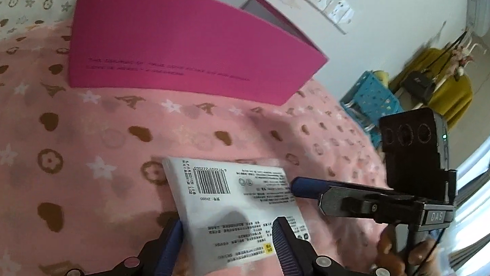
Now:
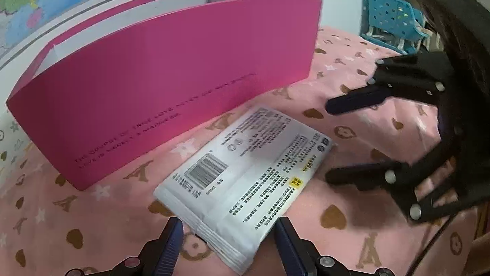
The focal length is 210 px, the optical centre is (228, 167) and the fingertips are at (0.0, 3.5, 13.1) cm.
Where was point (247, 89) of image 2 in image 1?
[236, 88]
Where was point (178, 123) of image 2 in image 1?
[178, 81]
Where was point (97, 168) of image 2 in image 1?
[99, 76]
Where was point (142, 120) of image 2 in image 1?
[158, 63]
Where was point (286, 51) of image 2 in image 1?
[281, 79]
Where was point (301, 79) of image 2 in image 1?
[276, 104]
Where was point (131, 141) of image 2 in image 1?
[138, 72]
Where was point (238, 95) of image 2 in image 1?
[228, 88]
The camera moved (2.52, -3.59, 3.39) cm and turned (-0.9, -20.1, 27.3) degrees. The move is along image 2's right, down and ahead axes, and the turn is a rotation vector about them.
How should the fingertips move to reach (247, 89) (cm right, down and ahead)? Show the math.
Match in image 1: (236, 88)
Lens distortion: too large to triangulate
Depth ≈ 19.4 cm
Right of the camera ≈ 1.9 cm
Down from the camera ≈ -7.6 cm
From the fingertips = (right, down, depth) - fingertips = (1.9, -7.6, 19.4) - (0.0, 3.5, 13.1) = (1.9, -11.1, 6.3) cm
Between the fingers? no
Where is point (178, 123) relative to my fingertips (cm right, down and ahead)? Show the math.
Match in image 1: (178, 81)
Lens distortion: too large to triangulate
Depth ≈ 17.4 cm
Right of the camera ≈ -4.3 cm
Down from the camera ≈ -3.8 cm
From the fingertips = (right, down, depth) - fingertips = (-4.3, -3.8, 17.4) - (0.0, 3.5, 13.1) = (-4.3, -7.3, 4.3) cm
Between the fingers? no
